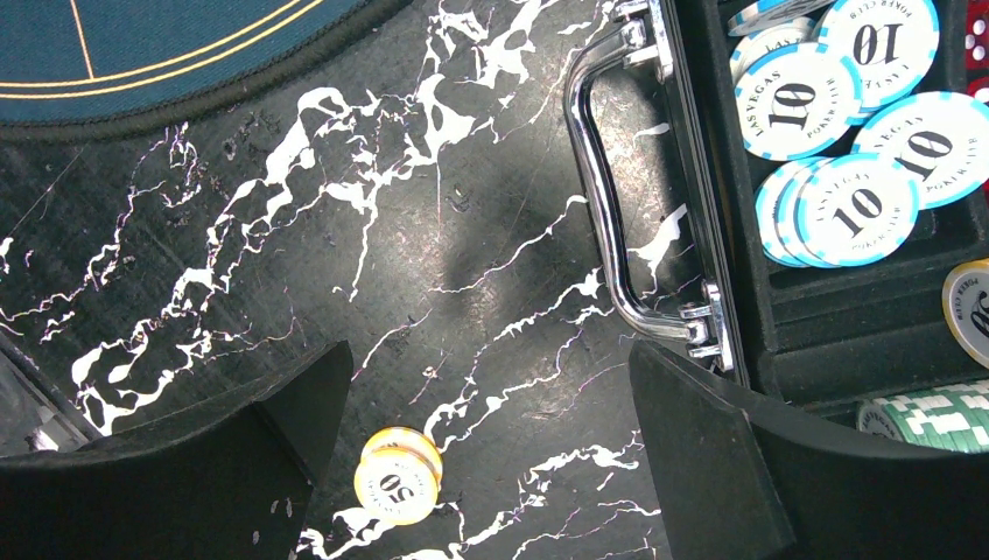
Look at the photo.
the yellow chip at [397, 487] side relative to gripper (left/right): left
